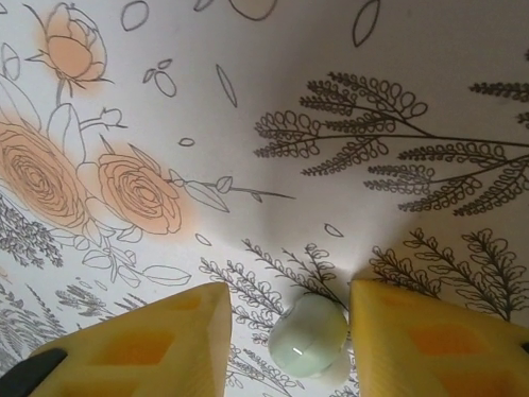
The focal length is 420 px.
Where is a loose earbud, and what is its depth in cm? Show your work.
Position in the image: (309, 339)
Edge pixels: (279, 367), (339, 308)
Span in pixels = √((339 − 279)² + (367 − 308)²) = 84 px
Physical span ≈ 1.9 cm
Depth = focal length × physical span / span in pixels = 420 × 1.9 / 84 = 9.5 cm
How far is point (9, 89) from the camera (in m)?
0.11
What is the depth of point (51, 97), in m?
0.10
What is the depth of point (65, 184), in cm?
12.0
